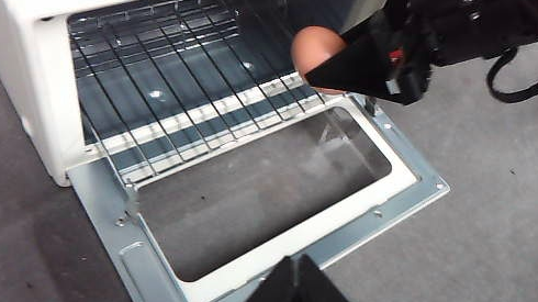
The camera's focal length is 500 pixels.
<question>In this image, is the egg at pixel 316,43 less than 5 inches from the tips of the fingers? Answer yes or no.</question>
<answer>no</answer>
